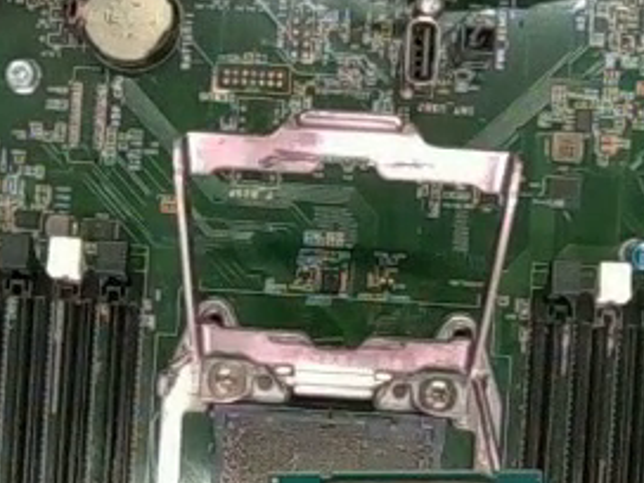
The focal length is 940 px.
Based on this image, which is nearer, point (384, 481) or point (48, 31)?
point (384, 481)

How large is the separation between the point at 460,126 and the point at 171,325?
0.260 feet

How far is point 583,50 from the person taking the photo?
0.213 meters

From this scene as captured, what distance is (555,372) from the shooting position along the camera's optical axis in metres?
0.208

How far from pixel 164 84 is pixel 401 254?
0.217ft

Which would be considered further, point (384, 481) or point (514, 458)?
point (514, 458)

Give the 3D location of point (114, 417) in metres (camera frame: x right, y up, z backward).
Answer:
(-0.046, -0.040, -0.212)

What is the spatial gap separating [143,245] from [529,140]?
91 mm

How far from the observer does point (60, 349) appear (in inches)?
8.30

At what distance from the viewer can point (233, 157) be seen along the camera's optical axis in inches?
6.53

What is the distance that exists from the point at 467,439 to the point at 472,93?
0.257 feet

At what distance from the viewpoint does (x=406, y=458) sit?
0.207 metres

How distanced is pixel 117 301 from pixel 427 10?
92 mm

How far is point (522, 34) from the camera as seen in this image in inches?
8.39

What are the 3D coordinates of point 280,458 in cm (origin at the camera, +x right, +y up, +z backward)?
(-0.9, -4.8, -20.9)

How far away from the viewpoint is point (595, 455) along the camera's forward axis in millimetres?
208

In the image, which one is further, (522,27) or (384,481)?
(522,27)

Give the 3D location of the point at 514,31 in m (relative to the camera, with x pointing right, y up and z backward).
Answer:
(0.044, 0.048, -0.213)

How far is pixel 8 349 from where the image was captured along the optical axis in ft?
0.691

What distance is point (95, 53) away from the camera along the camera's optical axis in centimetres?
21.2

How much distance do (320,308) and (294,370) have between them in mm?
16
